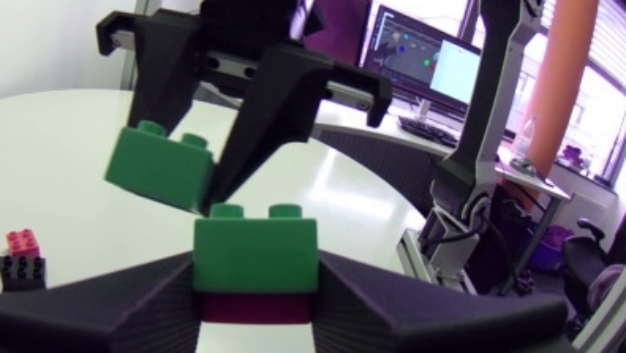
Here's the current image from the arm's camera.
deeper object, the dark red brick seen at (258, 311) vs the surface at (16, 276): The surface at (16, 276).
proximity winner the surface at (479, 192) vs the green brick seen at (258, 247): The green brick seen at (258, 247).
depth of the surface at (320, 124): 1189 millimeters.
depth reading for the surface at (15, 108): 546 millimeters.
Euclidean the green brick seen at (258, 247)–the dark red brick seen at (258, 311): 19 millimeters.
